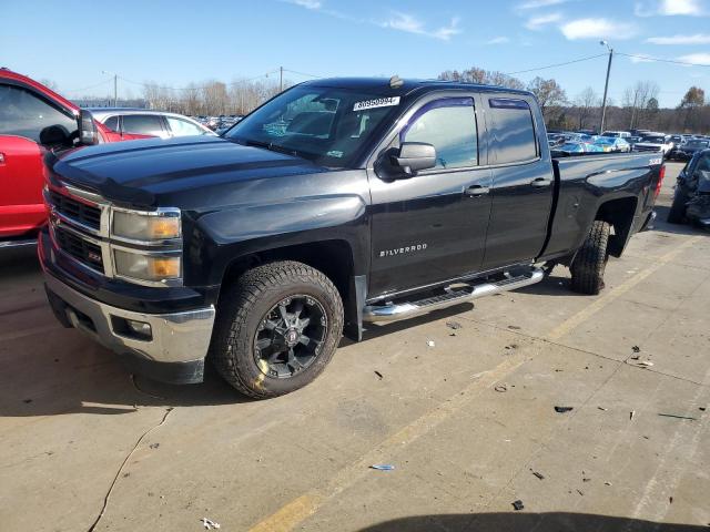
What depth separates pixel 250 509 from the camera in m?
2.62

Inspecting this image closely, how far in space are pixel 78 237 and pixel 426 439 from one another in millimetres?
2330

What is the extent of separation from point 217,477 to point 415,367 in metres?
1.79

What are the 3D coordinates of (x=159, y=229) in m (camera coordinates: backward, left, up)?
(-2.88, 1.00, 0.18)

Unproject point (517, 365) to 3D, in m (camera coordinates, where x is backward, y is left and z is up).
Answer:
(-4.34, -1.24, -0.76)

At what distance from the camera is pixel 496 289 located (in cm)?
472

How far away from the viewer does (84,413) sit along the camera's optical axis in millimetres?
3367

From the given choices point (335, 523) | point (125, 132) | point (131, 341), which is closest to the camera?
point (335, 523)

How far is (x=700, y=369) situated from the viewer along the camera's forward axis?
4.42 m

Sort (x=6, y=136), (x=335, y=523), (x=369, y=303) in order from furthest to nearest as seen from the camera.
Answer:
(x=6, y=136) > (x=369, y=303) > (x=335, y=523)

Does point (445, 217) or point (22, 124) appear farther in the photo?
point (22, 124)

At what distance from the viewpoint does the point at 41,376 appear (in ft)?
12.4

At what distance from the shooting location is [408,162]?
3607mm

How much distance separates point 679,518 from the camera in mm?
2727

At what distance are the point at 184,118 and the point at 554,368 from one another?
8.76 metres

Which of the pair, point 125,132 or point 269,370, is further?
point 125,132

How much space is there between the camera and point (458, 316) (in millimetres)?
5320

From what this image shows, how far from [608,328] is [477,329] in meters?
1.27

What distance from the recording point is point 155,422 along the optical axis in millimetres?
3303

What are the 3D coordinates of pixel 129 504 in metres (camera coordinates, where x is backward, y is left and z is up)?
(-2.61, 1.04, -1.10)

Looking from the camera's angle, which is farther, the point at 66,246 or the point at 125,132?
the point at 125,132

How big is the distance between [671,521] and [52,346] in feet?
13.5

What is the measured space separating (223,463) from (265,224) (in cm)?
129
